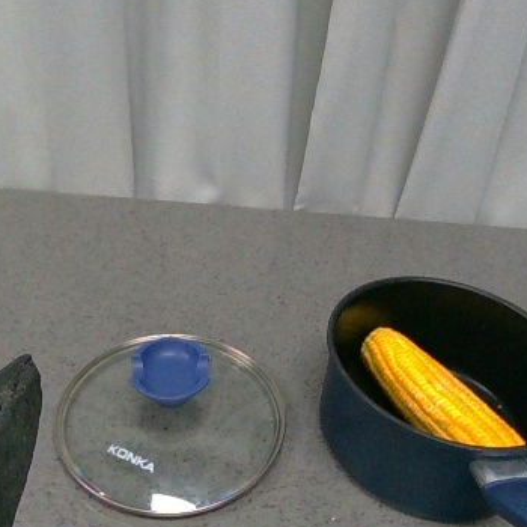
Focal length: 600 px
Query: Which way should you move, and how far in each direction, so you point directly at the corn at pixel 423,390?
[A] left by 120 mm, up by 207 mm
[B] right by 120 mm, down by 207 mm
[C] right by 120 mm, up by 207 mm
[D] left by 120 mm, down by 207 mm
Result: [B] right by 120 mm, down by 207 mm
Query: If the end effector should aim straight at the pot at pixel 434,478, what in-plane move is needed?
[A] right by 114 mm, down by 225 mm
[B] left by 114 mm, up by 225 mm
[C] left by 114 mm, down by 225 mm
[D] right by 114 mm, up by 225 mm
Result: [A] right by 114 mm, down by 225 mm
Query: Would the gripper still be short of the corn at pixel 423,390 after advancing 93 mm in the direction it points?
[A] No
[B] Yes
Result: [B] Yes
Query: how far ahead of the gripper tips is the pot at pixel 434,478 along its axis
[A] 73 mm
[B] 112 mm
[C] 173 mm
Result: [C] 173 mm
